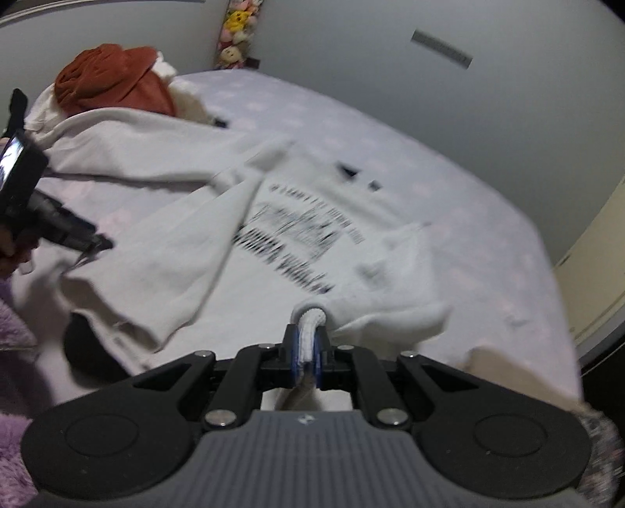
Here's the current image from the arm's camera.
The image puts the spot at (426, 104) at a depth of 147.0 cm.
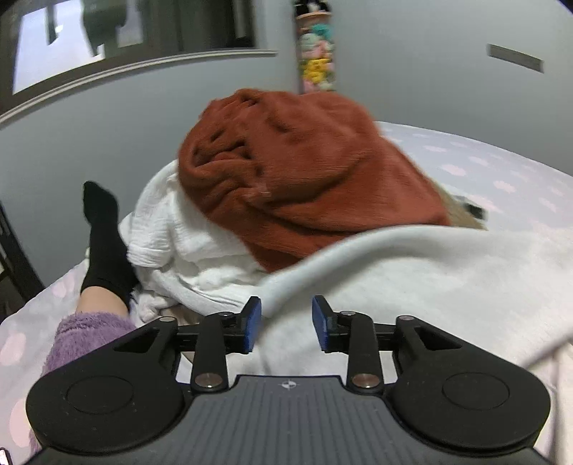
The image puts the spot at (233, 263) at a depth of 25.9 cm.
